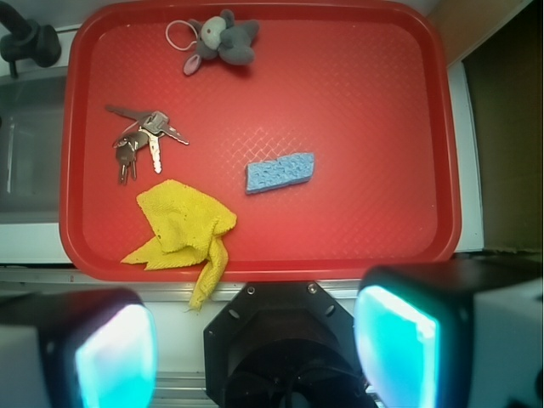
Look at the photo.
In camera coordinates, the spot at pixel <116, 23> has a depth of 0.301 m.
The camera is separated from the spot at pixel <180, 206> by 0.278 m.
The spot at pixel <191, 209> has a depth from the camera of 0.277 m.
